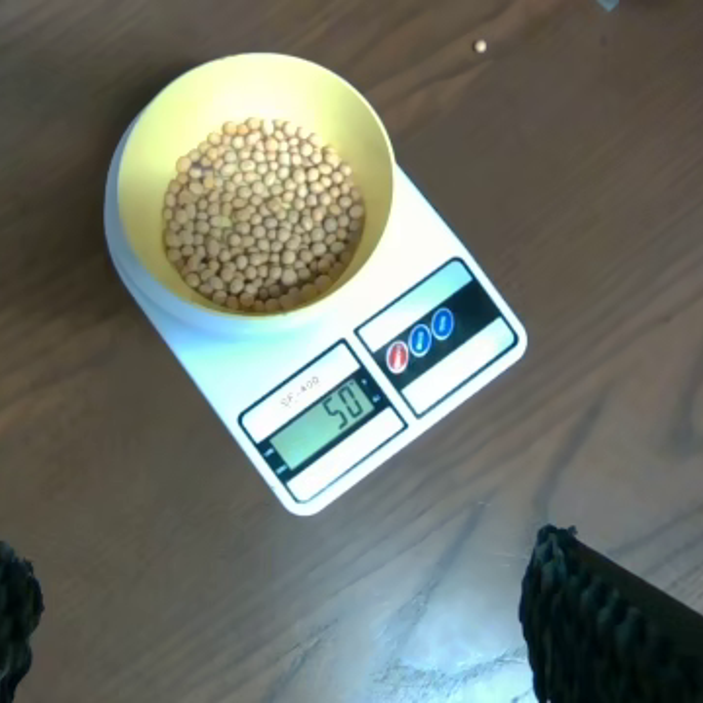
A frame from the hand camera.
[request] Describe the move, relative to the hand, that would put the fingertips at the pale yellow bowl at <272, 86>. In cm, please. A rough figure will do.
[reply] 0 cm left; 5 cm up; 25 cm forward
[request] How far away along the pointing direction is the white scale at <325, 393> from the gripper fingertips? In cm, please. A rough figure will do.
[reply] 21 cm
[request] Relative to my gripper, is the white scale at <325, 393> on the left or the right?
[reply] right
